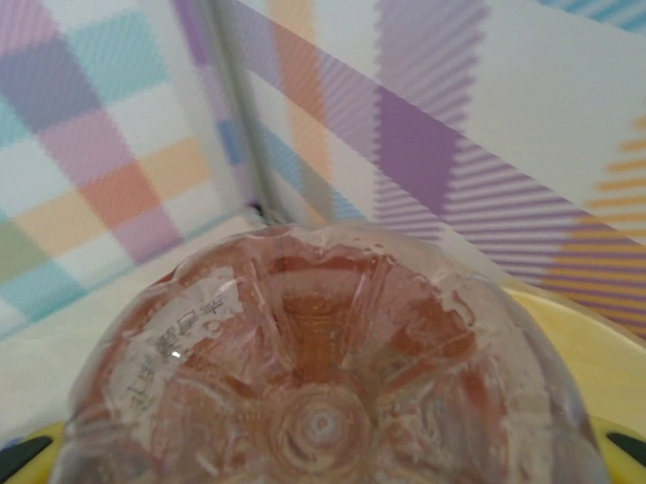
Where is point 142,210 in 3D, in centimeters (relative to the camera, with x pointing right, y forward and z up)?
(-27.4, 61.8, 5.2)

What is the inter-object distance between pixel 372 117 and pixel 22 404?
1.907ft

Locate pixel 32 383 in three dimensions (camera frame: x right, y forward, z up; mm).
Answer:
(-396, 545, -195)

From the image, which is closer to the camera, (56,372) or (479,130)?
(479,130)

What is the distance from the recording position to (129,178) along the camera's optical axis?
57.5 centimetres

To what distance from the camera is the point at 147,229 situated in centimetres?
64.6

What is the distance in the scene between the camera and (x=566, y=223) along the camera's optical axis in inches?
8.93

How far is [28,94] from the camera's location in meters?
0.44

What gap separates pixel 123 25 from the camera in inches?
17.83

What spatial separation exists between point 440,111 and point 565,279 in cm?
13.6

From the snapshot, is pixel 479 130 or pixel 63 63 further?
pixel 63 63

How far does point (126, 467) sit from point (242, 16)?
0.50 metres

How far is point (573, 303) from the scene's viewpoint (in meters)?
0.23

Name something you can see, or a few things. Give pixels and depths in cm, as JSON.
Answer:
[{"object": "checked wall", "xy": [444, 132], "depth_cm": 27.6}]

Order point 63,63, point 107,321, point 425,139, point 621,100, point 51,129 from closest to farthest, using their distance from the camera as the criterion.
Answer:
point 621,100 → point 425,139 → point 63,63 → point 51,129 → point 107,321

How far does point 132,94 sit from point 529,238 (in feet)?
1.60

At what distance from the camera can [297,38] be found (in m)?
0.38

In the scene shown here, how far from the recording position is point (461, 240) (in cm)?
32.3
